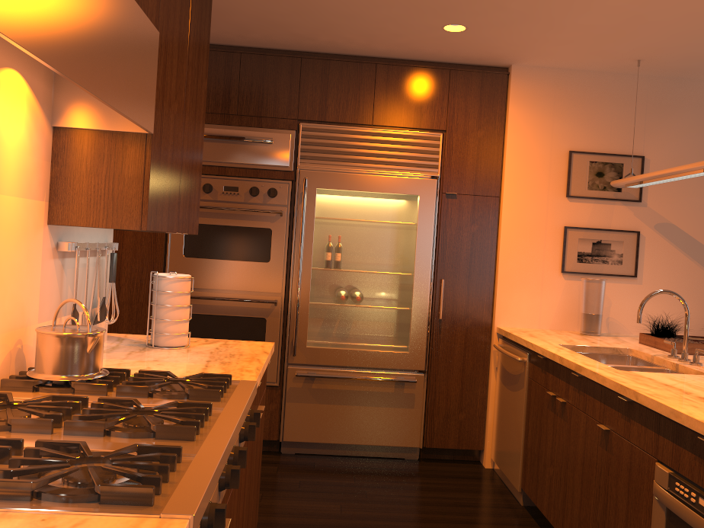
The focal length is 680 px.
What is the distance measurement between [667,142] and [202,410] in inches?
149

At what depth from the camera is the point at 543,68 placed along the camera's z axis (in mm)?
4297

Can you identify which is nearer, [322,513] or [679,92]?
[322,513]

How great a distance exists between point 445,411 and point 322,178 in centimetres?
169

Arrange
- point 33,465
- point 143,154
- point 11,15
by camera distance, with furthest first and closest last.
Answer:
point 143,154 → point 33,465 → point 11,15

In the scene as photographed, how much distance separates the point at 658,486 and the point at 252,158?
2.95 meters

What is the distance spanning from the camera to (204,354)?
2606 mm

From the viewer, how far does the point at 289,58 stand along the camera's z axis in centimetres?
426

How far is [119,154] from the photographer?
212 cm

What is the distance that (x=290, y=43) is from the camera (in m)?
4.15

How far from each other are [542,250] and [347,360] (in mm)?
1439

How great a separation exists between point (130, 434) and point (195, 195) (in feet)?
5.12

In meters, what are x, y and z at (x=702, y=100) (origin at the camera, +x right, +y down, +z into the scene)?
(2.27, -1.06, 4.35)

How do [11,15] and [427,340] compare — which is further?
[427,340]

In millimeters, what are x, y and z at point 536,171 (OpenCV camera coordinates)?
(1185, -596, 4313)

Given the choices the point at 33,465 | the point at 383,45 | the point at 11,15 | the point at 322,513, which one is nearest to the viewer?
the point at 11,15

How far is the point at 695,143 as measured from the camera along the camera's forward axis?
4.35 metres

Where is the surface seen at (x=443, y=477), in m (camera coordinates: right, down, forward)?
(0.55, 1.30, 4.12)

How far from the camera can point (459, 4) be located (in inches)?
131

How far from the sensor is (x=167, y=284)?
268cm

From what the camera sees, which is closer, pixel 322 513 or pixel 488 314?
pixel 322 513

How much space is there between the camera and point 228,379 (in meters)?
2.04

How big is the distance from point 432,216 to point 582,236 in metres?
0.97
